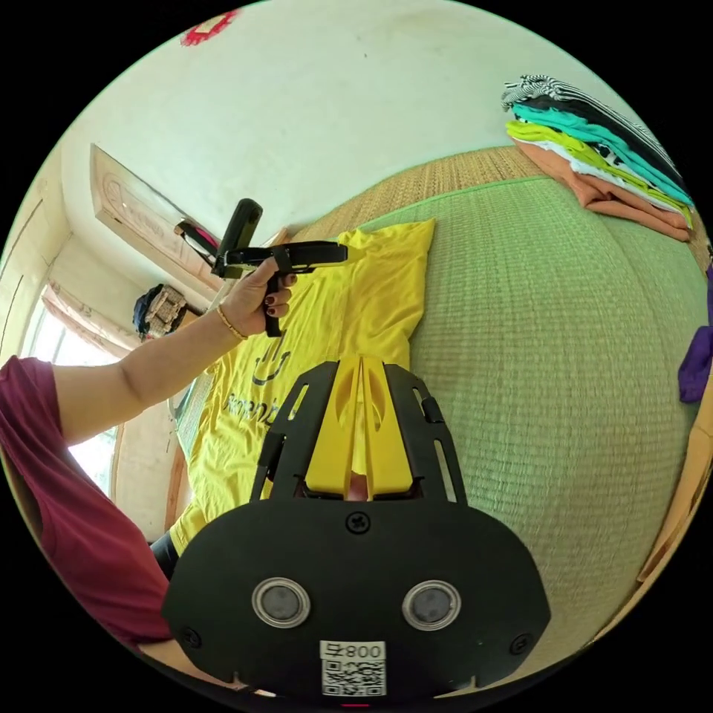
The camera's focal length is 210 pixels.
Tell me the distance between the camera and the point at x=396, y=339. Answer in cm. Just the number. 22.5
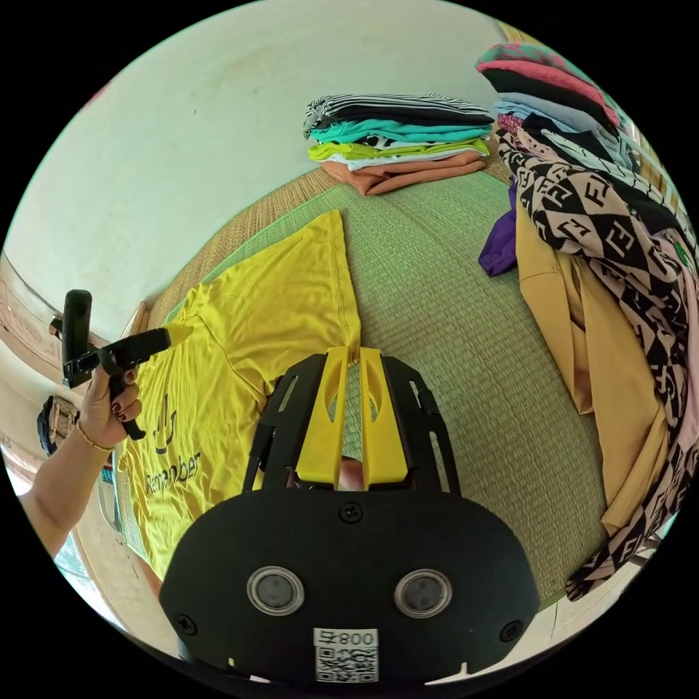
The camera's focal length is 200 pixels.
Tell me the distance between the camera and the point at x=502, y=487. Answer in cm. Just the number. 11.2
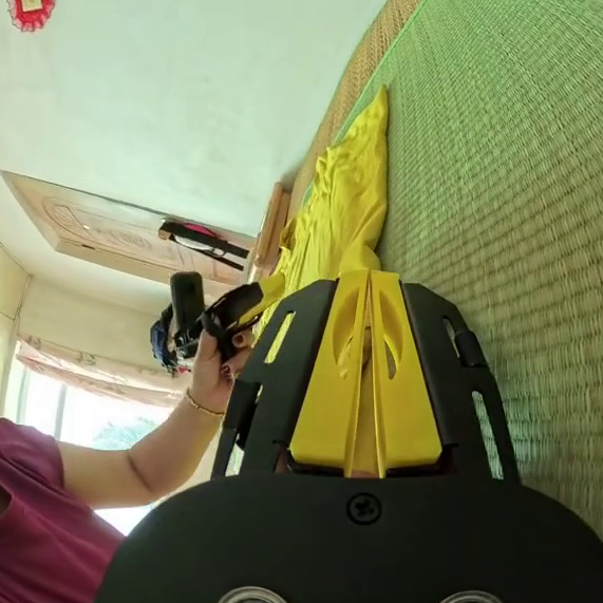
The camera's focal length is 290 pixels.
Tell me the distance between the camera and the point at x=119, y=424. Answer in cm. Just the number. 309.9
